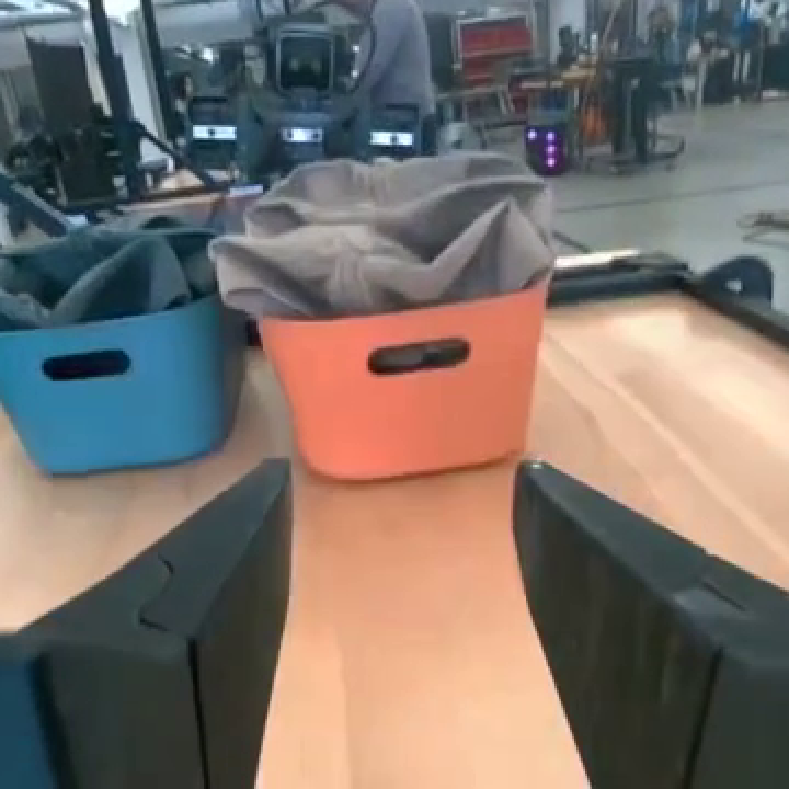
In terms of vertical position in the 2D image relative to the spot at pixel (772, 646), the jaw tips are further up.
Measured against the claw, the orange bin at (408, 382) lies right.
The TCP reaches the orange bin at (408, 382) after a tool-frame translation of 3.7 cm to the right, 9.5 cm down and 32.3 cm forward.
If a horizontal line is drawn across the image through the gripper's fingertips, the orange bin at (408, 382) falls above it.
